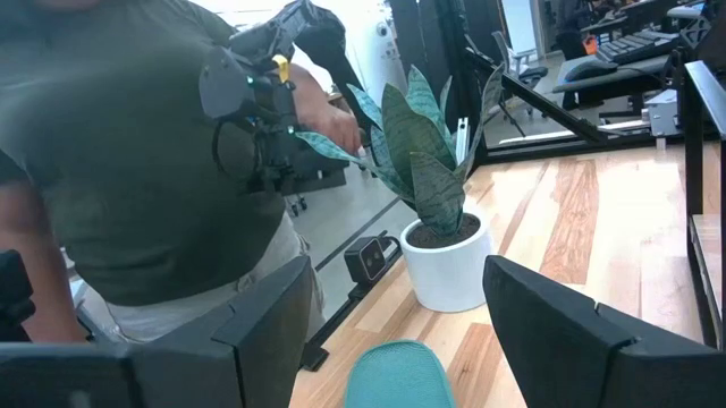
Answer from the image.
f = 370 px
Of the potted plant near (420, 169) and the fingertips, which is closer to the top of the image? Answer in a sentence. The potted plant near (420, 169) is nearer the top of the image than the fingertips.
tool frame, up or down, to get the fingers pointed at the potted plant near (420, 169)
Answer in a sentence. In the end effector's frame, the vertical direction toward the potted plant near (420, 169) is down.
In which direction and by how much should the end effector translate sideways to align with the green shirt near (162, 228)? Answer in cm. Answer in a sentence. The lateral move that lines the hand up with the green shirt near (162, 228) is 25 cm to the left.
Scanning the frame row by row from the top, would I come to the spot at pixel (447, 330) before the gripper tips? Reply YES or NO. NO.
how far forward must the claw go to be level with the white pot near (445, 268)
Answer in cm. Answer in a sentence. The gripper's remaining advance to be level with the white pot near (445, 268) is 22 cm.
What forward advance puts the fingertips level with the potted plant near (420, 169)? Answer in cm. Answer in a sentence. The potted plant near (420, 169) lies ahead of the gripper tips, along the gripper axis, by 22 cm.
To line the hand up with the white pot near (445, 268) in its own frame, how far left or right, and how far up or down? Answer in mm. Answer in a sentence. The alignment correction needed for the white pot near (445, 268) in the gripper's own frame is 68 mm to the right and 127 mm down.
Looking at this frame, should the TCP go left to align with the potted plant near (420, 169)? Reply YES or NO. NO.
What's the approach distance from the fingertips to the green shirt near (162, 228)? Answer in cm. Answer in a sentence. In the pointing direction, the distance still to close between the jaws and the green shirt near (162, 228) is 30 cm.
